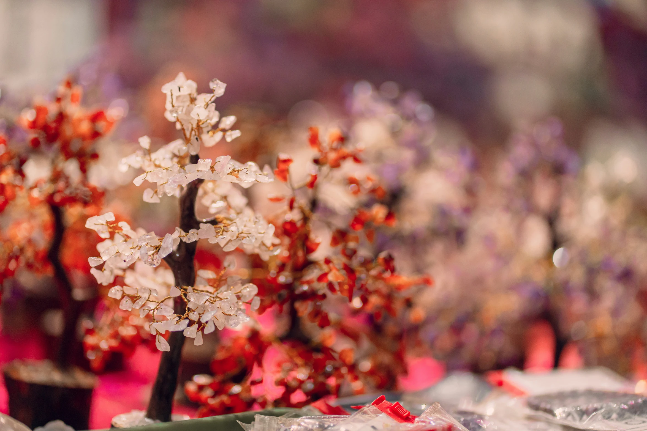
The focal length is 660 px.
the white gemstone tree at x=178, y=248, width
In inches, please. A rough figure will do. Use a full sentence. A gripper closing on the white gemstone tree at x=178, y=248 needs an opening of about 4 inches.
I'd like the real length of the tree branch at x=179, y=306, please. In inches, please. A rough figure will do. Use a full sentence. Taking its longest dimension, the tree branch at x=179, y=306 measures about 6 inches.
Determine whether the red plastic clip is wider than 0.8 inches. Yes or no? no
